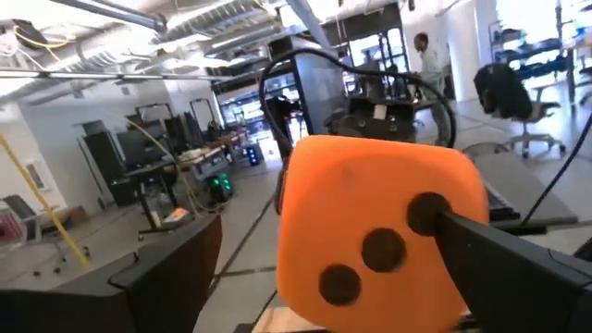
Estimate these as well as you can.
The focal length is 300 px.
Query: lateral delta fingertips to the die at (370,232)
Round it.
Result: right 2 cm
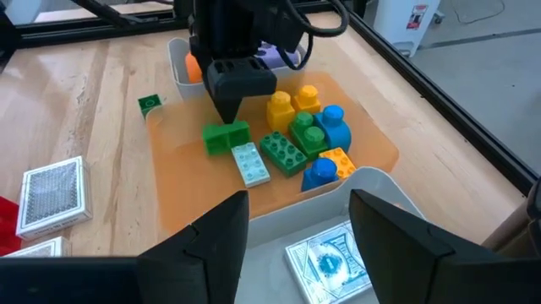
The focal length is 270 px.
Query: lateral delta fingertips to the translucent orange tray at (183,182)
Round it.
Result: left 12 cm
